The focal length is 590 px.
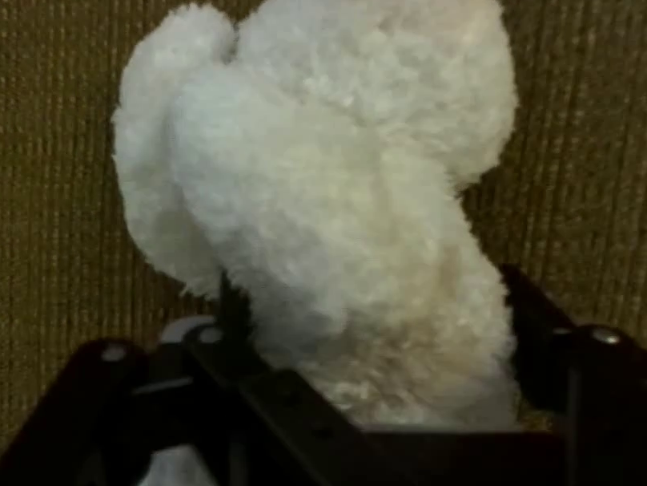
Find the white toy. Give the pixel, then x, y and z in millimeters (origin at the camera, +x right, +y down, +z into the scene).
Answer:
(315,207), at (-2, -7, 114)

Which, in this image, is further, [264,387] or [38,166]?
[38,166]

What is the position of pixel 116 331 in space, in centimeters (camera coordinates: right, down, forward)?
(-6.6, 2.8, 18.0)

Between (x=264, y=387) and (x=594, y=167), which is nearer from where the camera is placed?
(x=264, y=387)

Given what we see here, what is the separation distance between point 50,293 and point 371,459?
0.460 feet

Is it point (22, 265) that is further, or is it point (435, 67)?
point (22, 265)

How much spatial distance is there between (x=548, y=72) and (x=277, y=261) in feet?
0.323

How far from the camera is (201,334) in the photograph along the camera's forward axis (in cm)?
12.0

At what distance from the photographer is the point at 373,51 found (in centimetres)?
12.6

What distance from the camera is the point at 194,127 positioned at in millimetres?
115

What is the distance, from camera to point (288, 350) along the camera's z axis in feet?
0.407

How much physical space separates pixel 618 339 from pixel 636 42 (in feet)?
0.258

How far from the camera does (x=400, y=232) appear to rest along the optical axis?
0.118 metres

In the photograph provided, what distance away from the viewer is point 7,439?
18.8 centimetres

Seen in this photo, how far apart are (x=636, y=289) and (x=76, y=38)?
0.174 m

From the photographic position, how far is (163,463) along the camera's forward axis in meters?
0.143

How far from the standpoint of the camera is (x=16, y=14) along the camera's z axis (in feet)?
0.581

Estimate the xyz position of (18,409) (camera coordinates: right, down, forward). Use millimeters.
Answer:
(-102, 56, 187)
